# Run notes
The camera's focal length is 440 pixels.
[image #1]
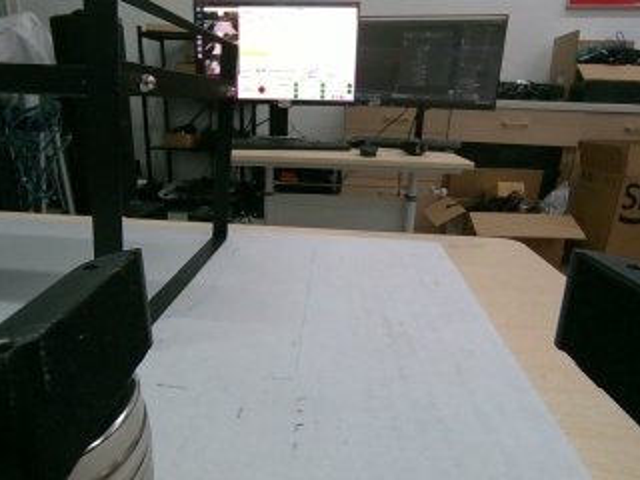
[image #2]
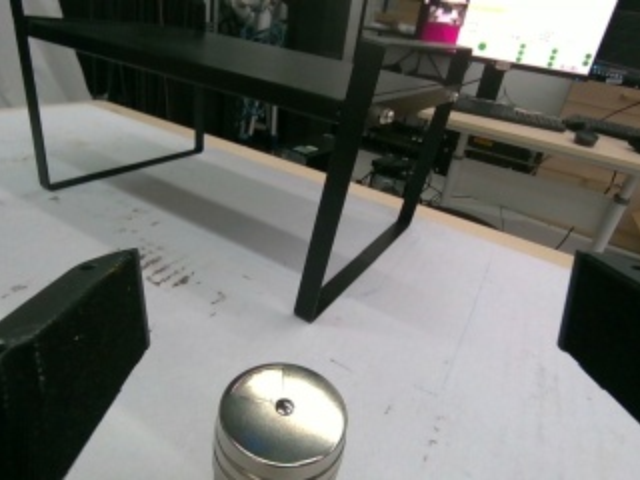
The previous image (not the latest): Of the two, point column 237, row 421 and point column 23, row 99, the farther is point column 23, row 99.
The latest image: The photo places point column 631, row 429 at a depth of 0.26 m.
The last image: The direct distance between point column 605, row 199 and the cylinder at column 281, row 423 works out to 1.79 m.
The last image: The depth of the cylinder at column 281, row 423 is 0.13 m.
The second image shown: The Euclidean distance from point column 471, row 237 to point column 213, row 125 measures 1.90 m.
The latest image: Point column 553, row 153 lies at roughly 1.21 m from the camera.
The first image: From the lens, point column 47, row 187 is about 2.16 m away.
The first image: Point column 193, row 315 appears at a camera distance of 0.28 m.
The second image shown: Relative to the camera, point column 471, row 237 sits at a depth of 0.46 m.
